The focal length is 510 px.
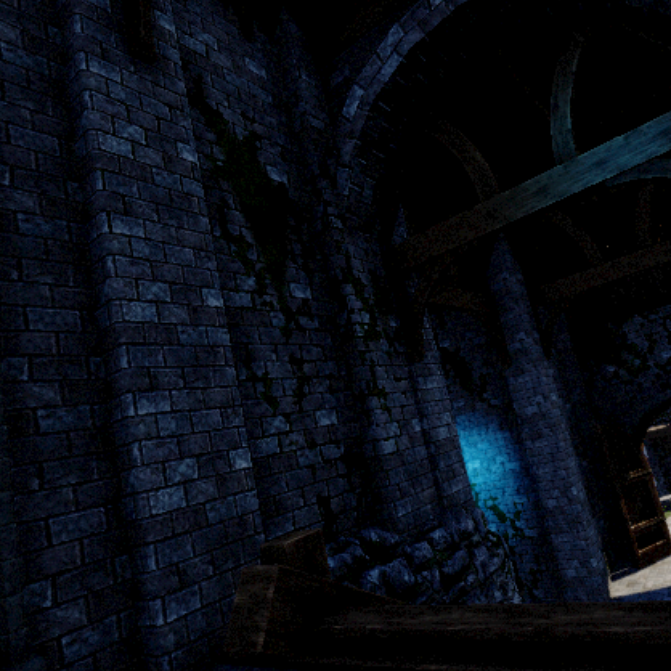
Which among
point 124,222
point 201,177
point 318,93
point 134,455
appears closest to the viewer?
point 134,455

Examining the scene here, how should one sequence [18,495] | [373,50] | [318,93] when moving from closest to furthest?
1. [18,495]
2. [373,50]
3. [318,93]

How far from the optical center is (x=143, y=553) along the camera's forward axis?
388cm

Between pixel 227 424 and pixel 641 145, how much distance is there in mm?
5163

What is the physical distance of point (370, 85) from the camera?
6.62 metres

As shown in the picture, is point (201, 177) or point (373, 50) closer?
point (201, 177)

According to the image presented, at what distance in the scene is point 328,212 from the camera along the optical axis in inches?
267

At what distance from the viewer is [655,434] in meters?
26.1

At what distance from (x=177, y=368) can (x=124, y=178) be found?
1.67m

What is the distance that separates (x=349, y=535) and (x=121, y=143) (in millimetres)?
4434

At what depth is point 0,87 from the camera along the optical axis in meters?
4.44

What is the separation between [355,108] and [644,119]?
19.0 feet

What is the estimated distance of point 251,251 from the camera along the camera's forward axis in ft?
19.4

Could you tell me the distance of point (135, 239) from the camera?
4541 millimetres

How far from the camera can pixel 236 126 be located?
6.37 metres

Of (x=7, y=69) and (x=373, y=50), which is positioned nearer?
(x=7, y=69)

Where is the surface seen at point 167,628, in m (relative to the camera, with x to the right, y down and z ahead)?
(-1.15, 2.06, 3.75)

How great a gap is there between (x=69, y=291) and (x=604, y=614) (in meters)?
4.25

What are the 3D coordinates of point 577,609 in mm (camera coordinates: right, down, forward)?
(1264, 1433, 2508)

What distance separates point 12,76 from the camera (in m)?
4.53

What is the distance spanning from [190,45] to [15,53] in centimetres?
210

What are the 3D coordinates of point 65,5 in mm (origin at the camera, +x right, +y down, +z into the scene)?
(-2327, -2888, 4938)

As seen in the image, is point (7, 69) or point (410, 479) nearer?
point (7, 69)
